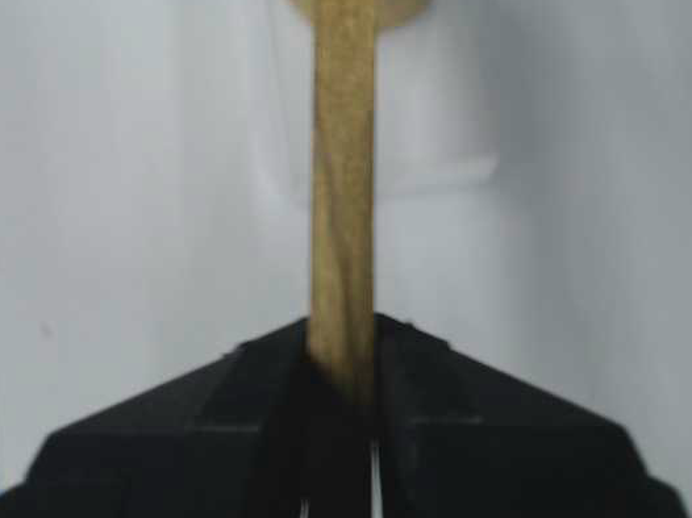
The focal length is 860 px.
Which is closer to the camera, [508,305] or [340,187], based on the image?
[340,187]

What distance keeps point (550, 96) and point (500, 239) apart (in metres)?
0.047

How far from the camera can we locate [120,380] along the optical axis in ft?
0.732

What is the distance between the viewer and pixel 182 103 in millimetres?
247

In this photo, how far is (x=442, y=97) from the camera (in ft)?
0.788

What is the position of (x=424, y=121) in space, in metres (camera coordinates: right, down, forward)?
(0.022, -0.038, 0.237)

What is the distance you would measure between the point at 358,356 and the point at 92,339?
0.407 feet

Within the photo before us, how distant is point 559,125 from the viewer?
0.250 meters

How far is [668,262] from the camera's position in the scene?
23.9 cm

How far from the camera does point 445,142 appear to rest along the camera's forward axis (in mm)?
236

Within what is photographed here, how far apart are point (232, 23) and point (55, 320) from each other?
10.0 centimetres

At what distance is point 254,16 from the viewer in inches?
10.05

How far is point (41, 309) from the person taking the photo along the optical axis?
0.748ft

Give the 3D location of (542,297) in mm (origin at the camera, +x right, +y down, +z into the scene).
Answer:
(54, 11, 235)

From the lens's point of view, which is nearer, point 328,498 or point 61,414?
point 328,498

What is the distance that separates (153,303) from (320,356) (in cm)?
11.6

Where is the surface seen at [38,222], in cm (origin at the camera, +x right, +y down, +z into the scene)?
(-8.4, -1.0, 23.5)

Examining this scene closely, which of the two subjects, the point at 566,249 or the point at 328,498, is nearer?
the point at 328,498

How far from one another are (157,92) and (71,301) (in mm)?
65

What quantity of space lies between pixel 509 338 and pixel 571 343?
0.055 ft

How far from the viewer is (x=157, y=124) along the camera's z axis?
24.5cm
